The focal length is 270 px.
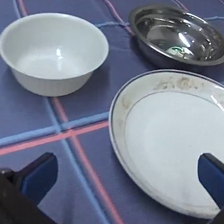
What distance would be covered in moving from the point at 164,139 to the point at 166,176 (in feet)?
0.138

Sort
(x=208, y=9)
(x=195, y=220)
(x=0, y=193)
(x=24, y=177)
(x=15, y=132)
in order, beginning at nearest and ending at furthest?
(x=0, y=193) → (x=24, y=177) → (x=195, y=220) → (x=15, y=132) → (x=208, y=9)

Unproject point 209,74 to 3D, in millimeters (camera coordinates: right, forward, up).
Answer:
(136, 363, 51)

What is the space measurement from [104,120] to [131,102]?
33 mm

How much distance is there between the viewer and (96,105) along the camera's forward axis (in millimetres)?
289

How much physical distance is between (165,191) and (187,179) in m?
0.030

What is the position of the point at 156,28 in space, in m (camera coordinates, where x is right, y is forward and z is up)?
(0.062, 0.368, 0.117)

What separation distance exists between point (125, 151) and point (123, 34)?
0.701ft

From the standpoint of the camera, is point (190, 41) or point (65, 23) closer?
point (65, 23)

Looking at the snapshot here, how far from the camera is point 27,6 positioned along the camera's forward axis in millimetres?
391

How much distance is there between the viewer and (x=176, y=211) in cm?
22.4

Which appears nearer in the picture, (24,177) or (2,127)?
(24,177)

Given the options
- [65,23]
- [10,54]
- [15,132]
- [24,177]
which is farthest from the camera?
[65,23]

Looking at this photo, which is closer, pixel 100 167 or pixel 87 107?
pixel 100 167

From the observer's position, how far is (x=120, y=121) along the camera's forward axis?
253mm

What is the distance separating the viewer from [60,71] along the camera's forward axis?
31.0 cm

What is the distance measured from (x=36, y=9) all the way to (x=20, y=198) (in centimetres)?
37.1

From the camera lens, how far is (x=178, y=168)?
25.3cm

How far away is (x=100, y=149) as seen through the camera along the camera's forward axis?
254 millimetres

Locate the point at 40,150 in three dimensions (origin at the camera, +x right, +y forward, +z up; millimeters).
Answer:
(-64, 240, -35)

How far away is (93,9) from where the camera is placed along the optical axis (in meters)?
0.417

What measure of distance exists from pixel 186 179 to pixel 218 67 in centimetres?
20.7

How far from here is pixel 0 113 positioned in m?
0.256
